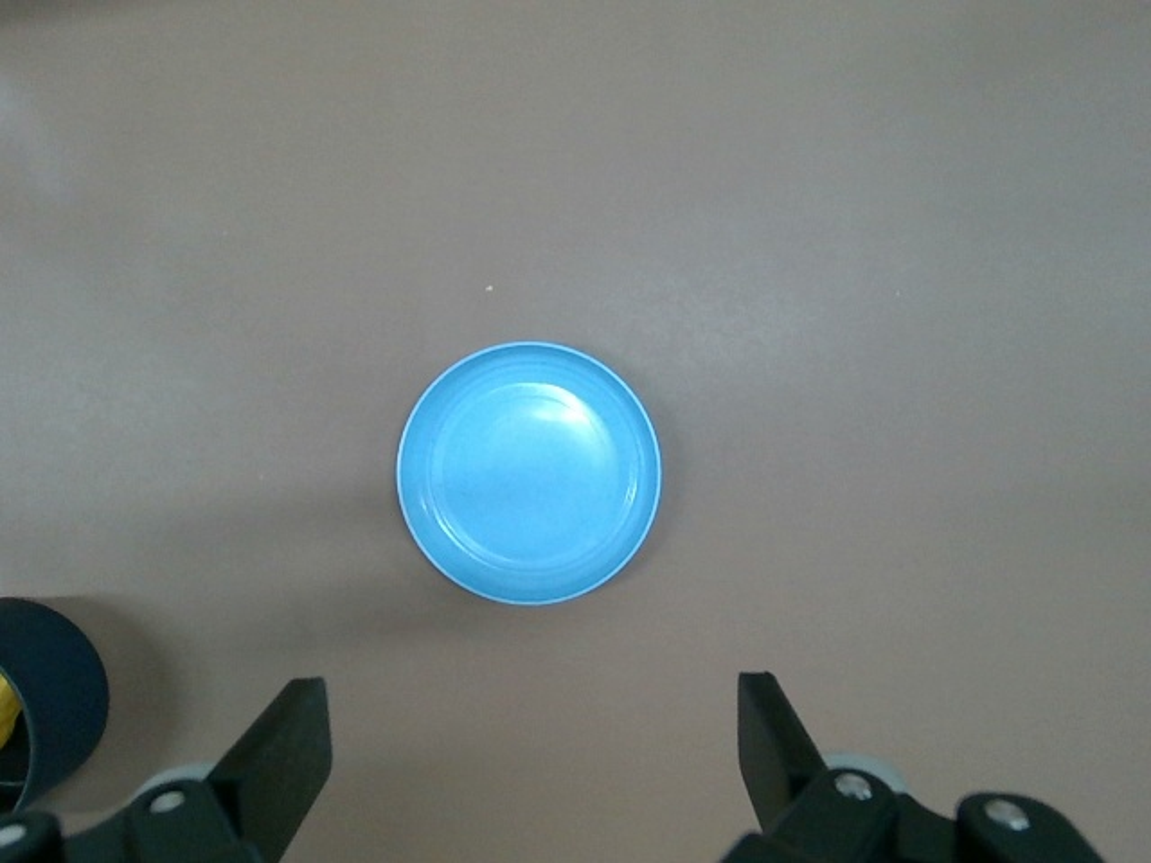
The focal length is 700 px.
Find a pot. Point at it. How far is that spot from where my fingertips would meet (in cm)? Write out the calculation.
Where the fingertips would meet: pixel (534, 687), depth: about 16.4 cm
Pot: pixel (38, 709), depth: about 47.7 cm
Ahead = object depth - fingertip depth = 47.7 - 16.4 = 31.3 cm
Right of the fingertips: about -36.3 cm
Down from the fingertips: about 13.1 cm
Total distance = sqrt(ahead^2 + right^2 + down^2) = sqrt(31.3^2 + (-36.3)^2 + 13.1^2) = 49.7 cm
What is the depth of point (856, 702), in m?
0.548
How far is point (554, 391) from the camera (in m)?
0.529
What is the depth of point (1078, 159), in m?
0.524
